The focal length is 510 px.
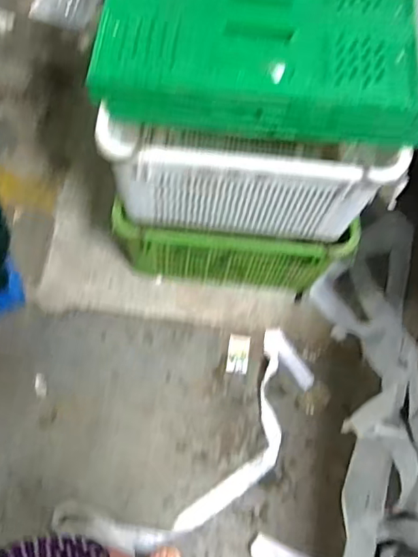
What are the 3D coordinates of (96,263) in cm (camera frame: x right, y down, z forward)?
(-32.5, -3.9, 146.0)

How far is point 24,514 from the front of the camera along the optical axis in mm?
1134

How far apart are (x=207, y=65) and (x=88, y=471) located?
936mm

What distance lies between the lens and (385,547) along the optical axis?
1167 mm

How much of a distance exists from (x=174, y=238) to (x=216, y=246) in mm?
106

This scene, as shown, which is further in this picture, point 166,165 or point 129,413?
point 129,413

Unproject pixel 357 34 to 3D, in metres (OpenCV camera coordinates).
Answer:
(0.265, -0.436, 1.004)

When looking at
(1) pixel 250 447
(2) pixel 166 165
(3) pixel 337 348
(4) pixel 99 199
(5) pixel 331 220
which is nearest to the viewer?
(2) pixel 166 165

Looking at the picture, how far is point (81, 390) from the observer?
1.290m

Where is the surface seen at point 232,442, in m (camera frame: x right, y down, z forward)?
(0.057, 0.417, 1.269)

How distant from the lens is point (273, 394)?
132.3cm

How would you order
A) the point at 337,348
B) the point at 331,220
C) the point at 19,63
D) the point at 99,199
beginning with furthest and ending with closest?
1. the point at 19,63
2. the point at 99,199
3. the point at 337,348
4. the point at 331,220

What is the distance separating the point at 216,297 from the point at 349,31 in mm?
699

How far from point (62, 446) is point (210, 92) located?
2.876 ft

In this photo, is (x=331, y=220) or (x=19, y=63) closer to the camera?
(x=331, y=220)

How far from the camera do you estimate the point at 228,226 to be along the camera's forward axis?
1204 millimetres

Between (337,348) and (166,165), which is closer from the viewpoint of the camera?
(166,165)

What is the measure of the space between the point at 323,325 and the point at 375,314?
138 millimetres

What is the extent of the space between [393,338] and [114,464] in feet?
2.617

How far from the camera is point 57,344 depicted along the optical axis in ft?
4.374

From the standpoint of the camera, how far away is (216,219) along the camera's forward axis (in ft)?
3.890

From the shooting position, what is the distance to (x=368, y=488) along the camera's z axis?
1.220m

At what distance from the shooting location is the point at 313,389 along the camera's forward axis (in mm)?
1337
